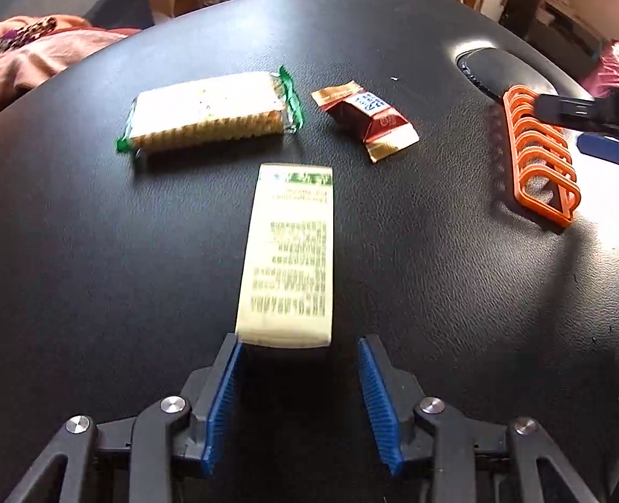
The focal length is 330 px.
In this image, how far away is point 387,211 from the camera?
176 millimetres

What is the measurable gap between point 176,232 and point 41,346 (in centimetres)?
9.9

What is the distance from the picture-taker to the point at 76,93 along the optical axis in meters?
0.211

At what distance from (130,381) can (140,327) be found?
26 millimetres

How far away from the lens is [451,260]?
165 mm

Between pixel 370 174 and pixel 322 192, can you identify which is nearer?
pixel 322 192

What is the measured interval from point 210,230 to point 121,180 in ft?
0.235

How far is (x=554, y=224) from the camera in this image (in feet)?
0.610

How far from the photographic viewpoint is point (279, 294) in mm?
116

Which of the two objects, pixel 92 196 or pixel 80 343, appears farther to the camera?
pixel 92 196

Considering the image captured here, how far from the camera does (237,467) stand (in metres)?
0.112

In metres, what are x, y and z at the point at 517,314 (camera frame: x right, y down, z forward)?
(0.115, 0.034, 0.152)

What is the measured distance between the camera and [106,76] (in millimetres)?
222

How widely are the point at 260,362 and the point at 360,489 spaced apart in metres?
0.072

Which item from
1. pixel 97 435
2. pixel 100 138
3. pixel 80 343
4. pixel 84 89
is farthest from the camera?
pixel 84 89

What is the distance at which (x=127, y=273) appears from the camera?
146mm

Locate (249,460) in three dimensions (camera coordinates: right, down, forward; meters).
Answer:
(-0.024, 0.086, 0.114)

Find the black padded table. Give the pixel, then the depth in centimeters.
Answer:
[42, 257], 14.5 centimeters

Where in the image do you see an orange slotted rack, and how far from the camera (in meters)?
[543, 153], 0.176 meters
